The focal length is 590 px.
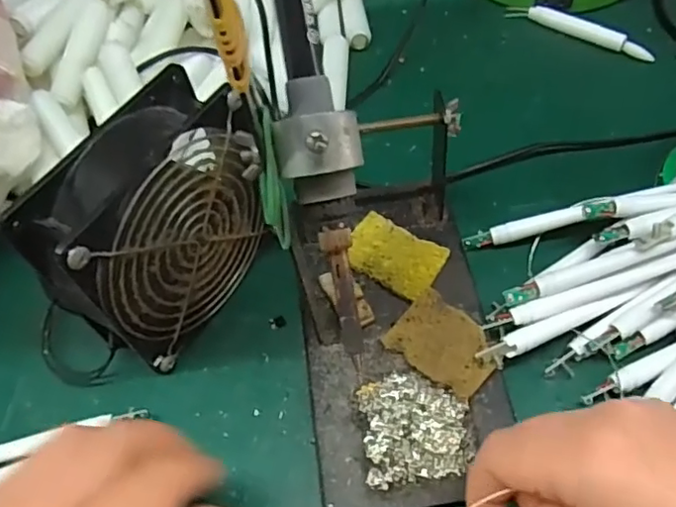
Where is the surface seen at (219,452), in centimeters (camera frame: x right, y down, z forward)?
(-6.1, 10.3, 30.9)

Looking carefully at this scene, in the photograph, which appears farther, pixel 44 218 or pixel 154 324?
pixel 154 324

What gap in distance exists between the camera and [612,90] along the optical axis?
0.418 metres

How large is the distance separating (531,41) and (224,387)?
344mm

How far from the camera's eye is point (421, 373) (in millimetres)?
304

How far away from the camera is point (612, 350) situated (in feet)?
0.991

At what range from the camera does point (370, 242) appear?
349 millimetres

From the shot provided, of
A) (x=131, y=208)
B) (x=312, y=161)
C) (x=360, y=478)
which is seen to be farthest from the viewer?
(x=360, y=478)

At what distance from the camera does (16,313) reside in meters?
0.355

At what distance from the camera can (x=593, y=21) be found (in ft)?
1.462

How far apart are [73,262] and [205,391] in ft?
0.381

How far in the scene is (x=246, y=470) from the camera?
302mm

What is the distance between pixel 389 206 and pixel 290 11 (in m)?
0.175

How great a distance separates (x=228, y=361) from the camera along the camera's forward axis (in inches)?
13.28

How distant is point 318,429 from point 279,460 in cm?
2.6

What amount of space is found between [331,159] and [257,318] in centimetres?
16.8

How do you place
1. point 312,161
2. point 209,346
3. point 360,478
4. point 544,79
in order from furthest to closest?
point 544,79 → point 209,346 → point 360,478 → point 312,161

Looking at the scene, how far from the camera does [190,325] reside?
1.097ft

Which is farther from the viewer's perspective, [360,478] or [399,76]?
[399,76]

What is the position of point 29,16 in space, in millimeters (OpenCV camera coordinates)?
(-207, -160, 410)

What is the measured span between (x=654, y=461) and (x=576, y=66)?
1.105 feet

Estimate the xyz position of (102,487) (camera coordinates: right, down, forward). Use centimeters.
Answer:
(-7.5, 7.5, 19.3)
